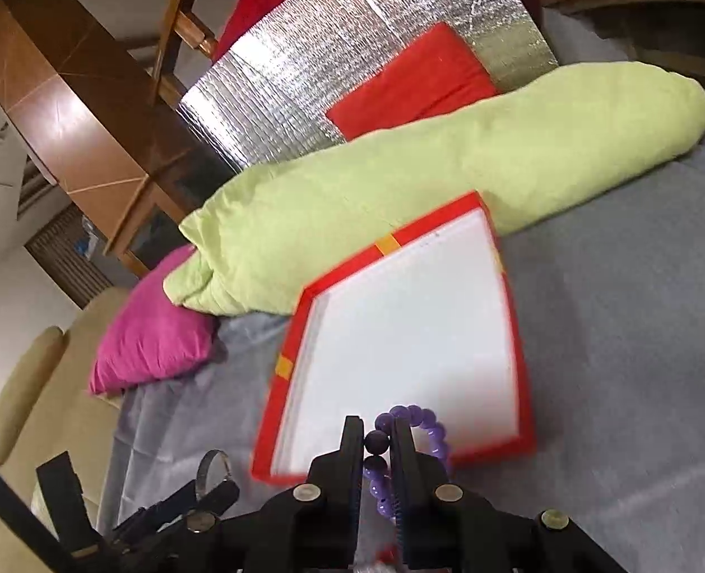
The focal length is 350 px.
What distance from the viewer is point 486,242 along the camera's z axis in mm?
330

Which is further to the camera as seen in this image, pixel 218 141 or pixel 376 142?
pixel 218 141

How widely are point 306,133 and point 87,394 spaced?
0.946m

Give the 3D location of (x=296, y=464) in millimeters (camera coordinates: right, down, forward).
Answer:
(-55, 165, 290)

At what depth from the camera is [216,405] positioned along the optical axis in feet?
1.675

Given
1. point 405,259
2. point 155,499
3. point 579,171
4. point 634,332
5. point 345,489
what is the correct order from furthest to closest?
1. point 155,499
2. point 405,259
3. point 579,171
4. point 634,332
5. point 345,489

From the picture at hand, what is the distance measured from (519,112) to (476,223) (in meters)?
0.144

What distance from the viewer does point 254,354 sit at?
557mm

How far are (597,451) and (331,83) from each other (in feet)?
3.204

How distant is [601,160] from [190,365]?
726 mm

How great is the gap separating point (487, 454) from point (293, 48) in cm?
100.4

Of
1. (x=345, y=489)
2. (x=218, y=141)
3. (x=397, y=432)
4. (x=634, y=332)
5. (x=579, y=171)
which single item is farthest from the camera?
(x=218, y=141)

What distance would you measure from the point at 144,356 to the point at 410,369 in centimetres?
60.2

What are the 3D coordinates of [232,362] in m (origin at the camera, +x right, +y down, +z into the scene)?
(-0.224, 0.136, 0.604)

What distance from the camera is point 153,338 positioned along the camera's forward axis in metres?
0.623

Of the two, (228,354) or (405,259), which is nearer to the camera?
(405,259)

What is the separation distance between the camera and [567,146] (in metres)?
0.275

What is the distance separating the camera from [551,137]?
28.4cm

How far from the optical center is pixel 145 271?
1.107 metres

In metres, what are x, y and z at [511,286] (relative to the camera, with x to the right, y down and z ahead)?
(0.140, -0.003, 0.281)

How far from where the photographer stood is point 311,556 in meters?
0.059

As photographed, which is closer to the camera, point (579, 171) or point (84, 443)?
point (579, 171)

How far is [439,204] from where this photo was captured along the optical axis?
14.42 inches
